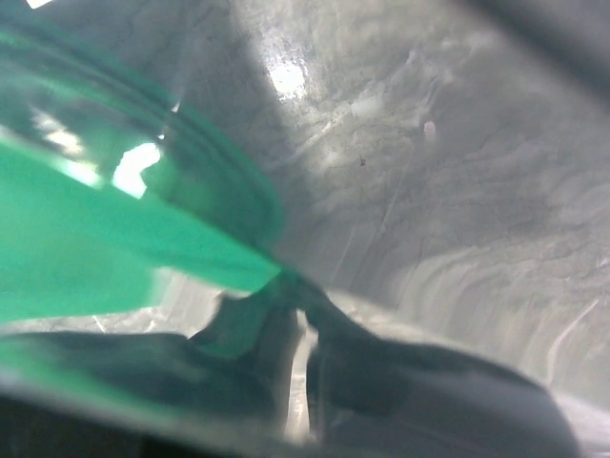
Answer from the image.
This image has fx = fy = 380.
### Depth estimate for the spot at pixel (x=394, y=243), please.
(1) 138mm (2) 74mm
(1)

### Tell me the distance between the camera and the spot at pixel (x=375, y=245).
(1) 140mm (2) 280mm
(1)

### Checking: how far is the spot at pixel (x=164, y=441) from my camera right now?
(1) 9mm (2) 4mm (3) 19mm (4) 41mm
(4)

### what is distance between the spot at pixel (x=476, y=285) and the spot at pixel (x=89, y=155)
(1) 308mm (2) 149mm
(2)

